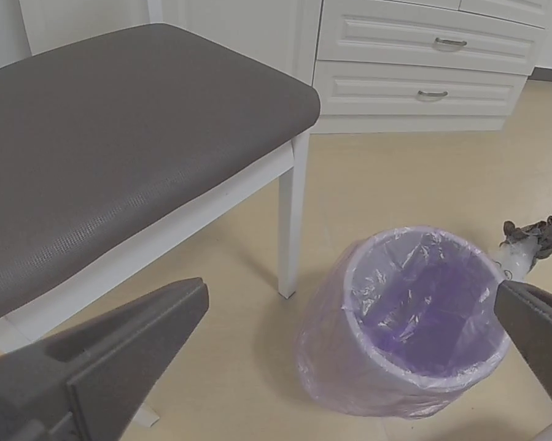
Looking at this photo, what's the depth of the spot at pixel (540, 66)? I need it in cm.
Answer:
The spot at pixel (540, 66) sits about 132.0 centimeters away.
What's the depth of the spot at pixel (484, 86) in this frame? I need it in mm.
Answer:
I'd estimate 845 millimeters.
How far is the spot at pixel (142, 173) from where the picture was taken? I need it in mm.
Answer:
233 millimeters, roughly.
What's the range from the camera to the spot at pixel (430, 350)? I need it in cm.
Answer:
About 42.4 centimeters.
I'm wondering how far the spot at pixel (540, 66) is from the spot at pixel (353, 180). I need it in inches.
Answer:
Looks like 63.4 inches.
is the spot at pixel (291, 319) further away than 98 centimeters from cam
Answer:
No.
